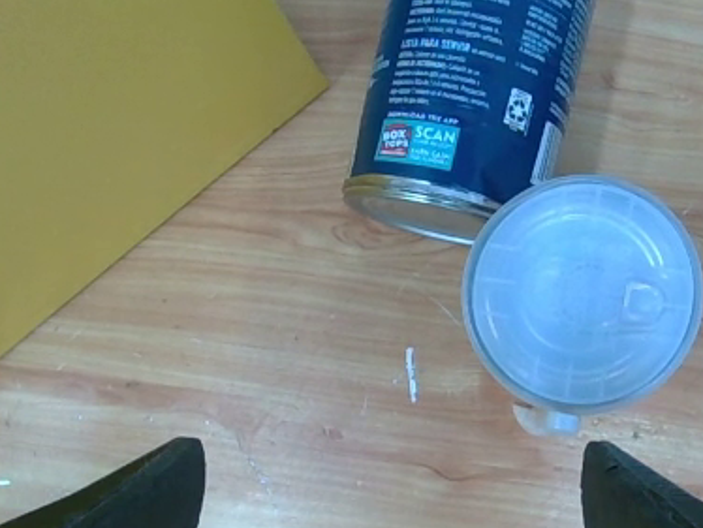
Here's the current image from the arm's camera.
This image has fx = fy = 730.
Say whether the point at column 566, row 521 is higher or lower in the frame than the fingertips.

lower

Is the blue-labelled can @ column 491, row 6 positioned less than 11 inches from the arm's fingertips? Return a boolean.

true

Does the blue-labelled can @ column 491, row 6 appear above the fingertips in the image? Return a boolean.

true

